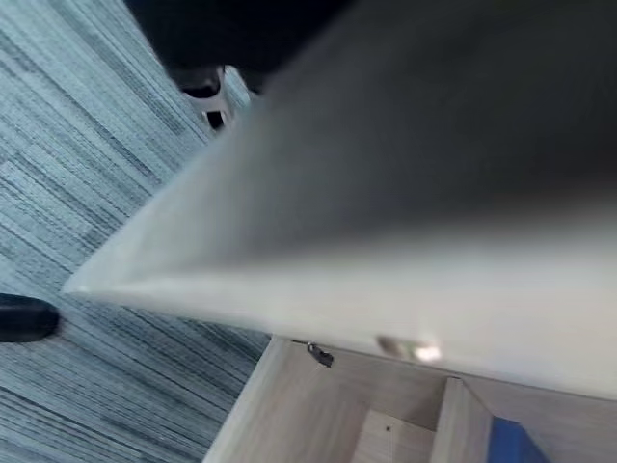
Input: Along the viewing direction, how far away is the point at (500, 157)?
Output: 0.084 metres
Input: Along the viewing direction, how far away is the point at (537, 430)?
Output: 0.392 metres
Input: Along the viewing direction, how far away is the point at (586, 55)?
Output: 0.078 metres
Input: Along the viewing direction, how far away is the point at (49, 293)?
Output: 0.470 metres
Input: Along the viewing direction, how far away is the point at (502, 153)?
Output: 0.084 metres
Input: Along the viewing direction, how far away is the point at (594, 240)?
Output: 0.073 metres
